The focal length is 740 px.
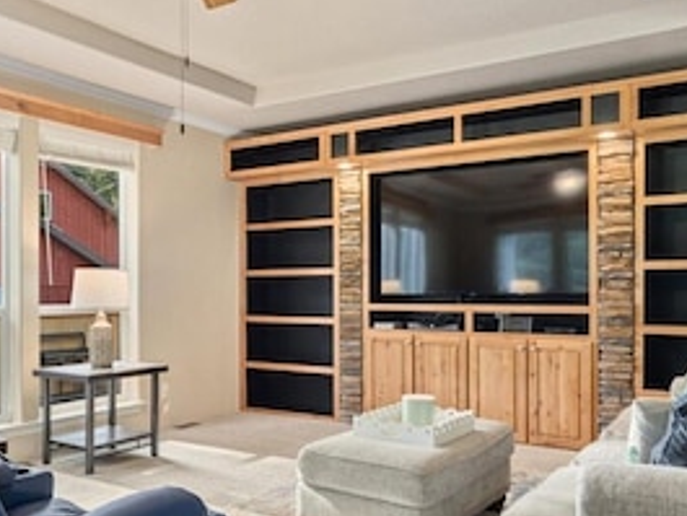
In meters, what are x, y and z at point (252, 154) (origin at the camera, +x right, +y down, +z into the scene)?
(-0.78, -0.85, 6.15)

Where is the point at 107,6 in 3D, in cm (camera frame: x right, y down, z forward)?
(-126, -133, 387)

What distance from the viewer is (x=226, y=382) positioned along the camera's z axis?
6.08m

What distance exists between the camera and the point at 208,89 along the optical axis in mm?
5139

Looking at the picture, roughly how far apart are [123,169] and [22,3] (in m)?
1.68

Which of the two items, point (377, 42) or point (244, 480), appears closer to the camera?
point (244, 480)

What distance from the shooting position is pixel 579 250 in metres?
4.99

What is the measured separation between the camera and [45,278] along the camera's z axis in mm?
4631

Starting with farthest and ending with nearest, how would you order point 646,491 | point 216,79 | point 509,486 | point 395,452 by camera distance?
point 216,79 > point 509,486 > point 395,452 > point 646,491

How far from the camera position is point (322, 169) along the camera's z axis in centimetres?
585

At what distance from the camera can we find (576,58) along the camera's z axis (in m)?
4.62

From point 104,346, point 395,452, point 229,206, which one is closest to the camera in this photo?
point 395,452

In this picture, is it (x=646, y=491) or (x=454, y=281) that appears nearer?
(x=646, y=491)

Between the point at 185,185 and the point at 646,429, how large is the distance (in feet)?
13.6

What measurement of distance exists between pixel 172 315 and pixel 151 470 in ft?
5.40

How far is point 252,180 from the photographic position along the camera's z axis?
6177 mm

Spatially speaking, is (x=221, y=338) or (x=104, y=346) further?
(x=221, y=338)

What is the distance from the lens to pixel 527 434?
4.99 meters

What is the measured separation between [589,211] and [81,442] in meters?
3.52

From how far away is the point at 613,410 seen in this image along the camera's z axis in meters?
4.69

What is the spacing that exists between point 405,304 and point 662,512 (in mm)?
3773

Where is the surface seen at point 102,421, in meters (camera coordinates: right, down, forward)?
(-1.69, 1.14, 4.99)

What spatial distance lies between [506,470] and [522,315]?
1.85 metres
